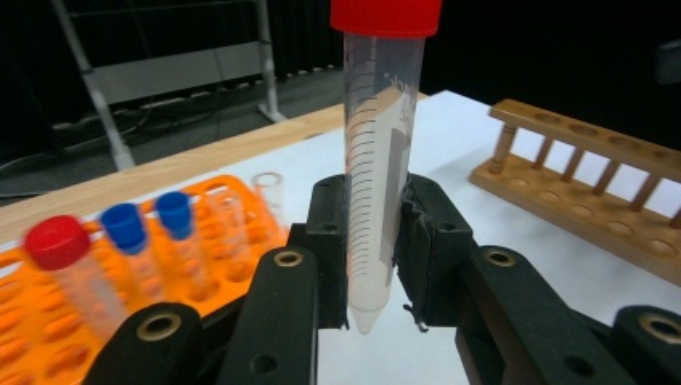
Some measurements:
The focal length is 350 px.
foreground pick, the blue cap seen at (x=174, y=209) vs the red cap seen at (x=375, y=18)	The red cap.
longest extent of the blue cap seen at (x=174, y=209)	22 mm.
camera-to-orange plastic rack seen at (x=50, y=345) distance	173 mm.
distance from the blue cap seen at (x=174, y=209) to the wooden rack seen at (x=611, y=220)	347 mm.
